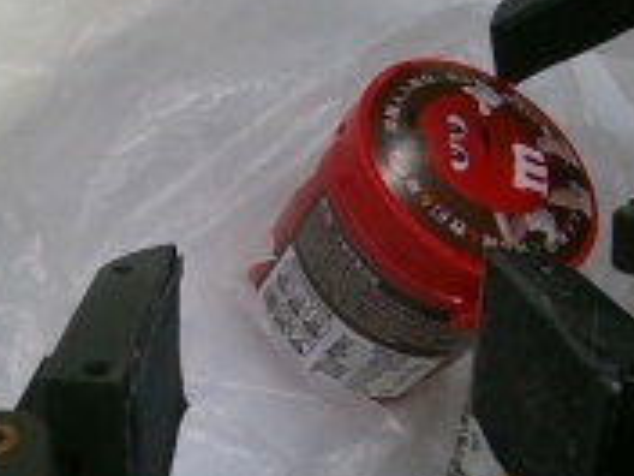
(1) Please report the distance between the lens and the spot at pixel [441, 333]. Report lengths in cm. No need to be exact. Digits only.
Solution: 18
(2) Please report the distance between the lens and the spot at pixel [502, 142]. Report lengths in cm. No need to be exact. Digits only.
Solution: 19
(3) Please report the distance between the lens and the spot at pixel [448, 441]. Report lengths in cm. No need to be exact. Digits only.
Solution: 22
